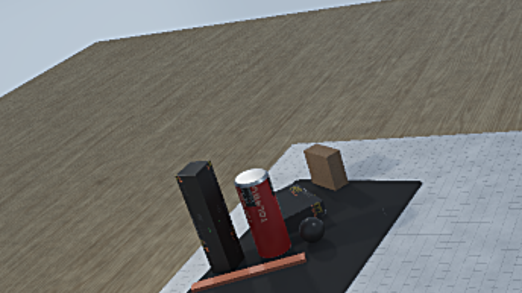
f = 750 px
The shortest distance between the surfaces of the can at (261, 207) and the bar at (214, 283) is 1.3 cm.
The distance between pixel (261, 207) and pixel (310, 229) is 8.6 cm.
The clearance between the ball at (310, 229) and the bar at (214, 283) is 2.5 cm.
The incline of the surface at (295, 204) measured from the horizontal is 1°.
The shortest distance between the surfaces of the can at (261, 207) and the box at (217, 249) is 2.3 cm.
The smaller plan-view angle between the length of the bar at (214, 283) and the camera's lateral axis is 1°.
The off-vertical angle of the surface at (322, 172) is 1°.
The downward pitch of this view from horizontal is 22°.
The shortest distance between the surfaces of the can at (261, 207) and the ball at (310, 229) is 1.7 cm.
